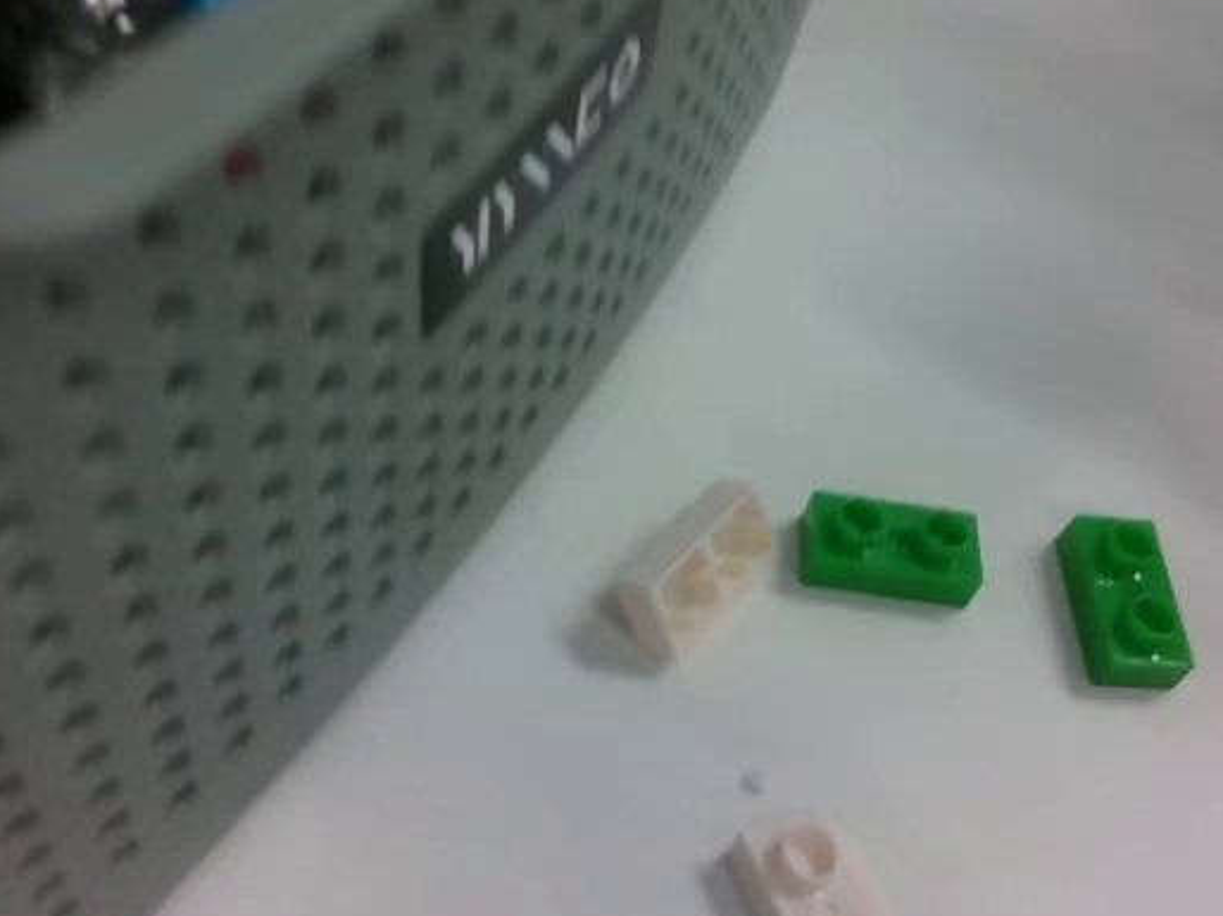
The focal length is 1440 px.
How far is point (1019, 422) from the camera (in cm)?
30.1
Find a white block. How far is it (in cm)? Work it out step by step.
Pixel: (710, 555)
Edges: (634, 633), (760, 507)
Apparent size = √((760 − 634)² + (633 − 507)²) = 178 px
True size ≈ 3.3 cm
Distance = focal length × true size / apparent size = 1440 × 3.3 / 178 = 26.7 cm
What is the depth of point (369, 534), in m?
0.198
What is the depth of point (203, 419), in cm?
14.2
